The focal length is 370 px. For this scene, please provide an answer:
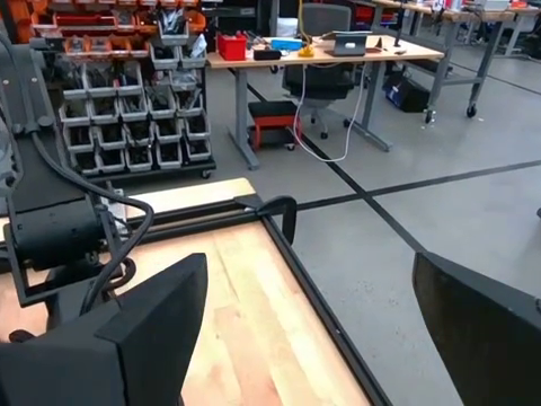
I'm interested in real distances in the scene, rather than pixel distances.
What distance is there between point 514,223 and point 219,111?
8.581 feet

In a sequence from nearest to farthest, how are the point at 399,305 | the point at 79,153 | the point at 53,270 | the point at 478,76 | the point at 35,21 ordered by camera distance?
1. the point at 53,270
2. the point at 399,305
3. the point at 35,21
4. the point at 79,153
5. the point at 478,76

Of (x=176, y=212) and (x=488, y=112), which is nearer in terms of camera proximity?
(x=176, y=212)

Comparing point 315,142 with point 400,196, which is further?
point 315,142

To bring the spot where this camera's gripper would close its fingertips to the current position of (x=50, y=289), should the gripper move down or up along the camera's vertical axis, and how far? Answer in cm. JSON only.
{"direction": "down", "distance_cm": 5.1}

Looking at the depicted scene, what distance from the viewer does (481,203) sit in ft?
8.027

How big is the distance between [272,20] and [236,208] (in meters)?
4.386

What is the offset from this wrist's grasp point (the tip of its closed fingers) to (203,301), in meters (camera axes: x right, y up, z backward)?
(-0.030, -0.008, 0.007)

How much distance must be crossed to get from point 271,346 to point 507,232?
2180 millimetres

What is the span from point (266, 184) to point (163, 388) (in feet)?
8.065

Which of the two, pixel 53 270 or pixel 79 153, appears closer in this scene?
pixel 53 270

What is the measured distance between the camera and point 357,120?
3.448 m

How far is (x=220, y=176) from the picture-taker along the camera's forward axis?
2569 millimetres

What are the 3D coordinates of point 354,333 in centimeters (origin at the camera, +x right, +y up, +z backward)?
(35.7, -55.5, -154.9)

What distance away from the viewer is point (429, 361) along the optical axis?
4.752 ft

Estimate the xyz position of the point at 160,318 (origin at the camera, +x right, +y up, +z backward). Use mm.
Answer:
(-22, -23, -73)

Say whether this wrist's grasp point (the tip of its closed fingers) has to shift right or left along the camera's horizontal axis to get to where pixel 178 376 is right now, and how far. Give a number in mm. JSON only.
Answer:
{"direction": "left", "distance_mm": 33}

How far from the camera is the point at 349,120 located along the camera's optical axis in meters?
3.447

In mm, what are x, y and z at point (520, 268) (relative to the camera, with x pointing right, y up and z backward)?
(1340, -354, -1933)

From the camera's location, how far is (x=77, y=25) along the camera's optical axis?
191.4cm

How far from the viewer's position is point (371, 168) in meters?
2.797

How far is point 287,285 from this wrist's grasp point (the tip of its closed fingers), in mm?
571

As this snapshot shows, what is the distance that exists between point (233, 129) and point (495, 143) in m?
2.352

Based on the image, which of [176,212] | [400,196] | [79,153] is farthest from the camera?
[400,196]

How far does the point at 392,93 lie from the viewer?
393.6cm

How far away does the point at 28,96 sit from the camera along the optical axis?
0.344 metres

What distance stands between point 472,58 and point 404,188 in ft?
11.152
